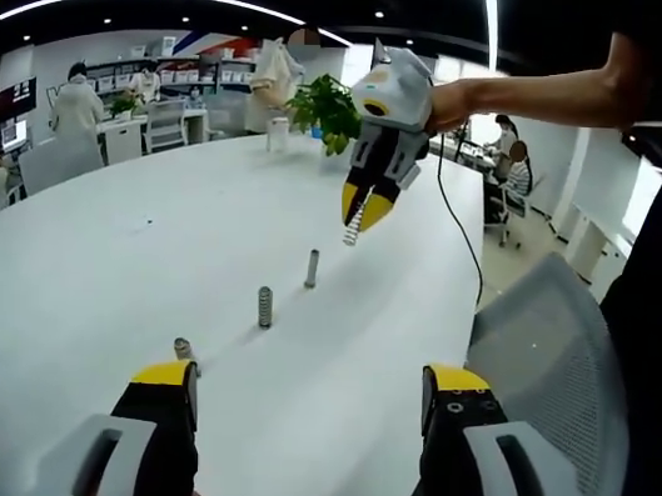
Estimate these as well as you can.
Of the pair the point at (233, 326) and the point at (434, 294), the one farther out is the point at (434, 294).
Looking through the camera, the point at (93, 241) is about 13.9 inches away.
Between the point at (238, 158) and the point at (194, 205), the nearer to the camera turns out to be the point at (194, 205).
